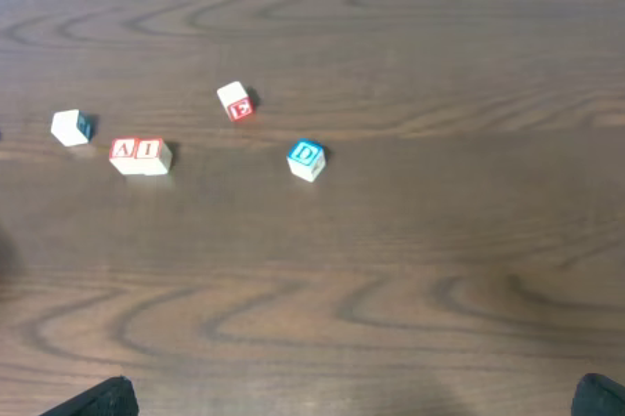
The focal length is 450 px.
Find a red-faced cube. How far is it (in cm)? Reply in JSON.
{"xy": [234, 97], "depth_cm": 54.1}
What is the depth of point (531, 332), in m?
0.42
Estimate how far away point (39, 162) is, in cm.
56.0
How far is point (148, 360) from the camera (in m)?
0.44
